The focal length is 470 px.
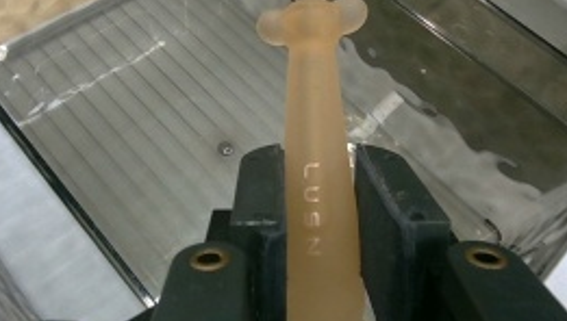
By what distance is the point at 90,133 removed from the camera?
0.771 feet

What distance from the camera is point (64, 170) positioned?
0.733 ft

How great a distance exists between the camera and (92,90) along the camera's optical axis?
24.7cm

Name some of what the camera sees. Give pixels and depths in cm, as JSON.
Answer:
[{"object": "translucent spoon", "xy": [313, 163], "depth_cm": 8.7}]

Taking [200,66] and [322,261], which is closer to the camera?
[322,261]

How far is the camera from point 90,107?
0.795ft

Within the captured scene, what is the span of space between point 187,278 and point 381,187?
0.034 metres

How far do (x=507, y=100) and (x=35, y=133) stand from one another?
216 millimetres

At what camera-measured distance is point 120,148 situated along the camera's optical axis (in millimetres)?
233

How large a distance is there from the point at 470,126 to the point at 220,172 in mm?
119

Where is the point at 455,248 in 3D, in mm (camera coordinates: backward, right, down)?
(-69, 25, 13)

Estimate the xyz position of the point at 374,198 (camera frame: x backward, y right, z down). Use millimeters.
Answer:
(-78, 15, 6)

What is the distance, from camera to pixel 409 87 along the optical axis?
0.734 feet

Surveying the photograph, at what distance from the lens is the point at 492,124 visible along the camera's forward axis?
0.200 m

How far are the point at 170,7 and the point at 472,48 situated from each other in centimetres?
17.4

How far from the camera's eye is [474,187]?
0.232 metres

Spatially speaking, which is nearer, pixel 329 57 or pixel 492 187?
pixel 329 57

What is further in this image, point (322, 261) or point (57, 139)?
point (57, 139)
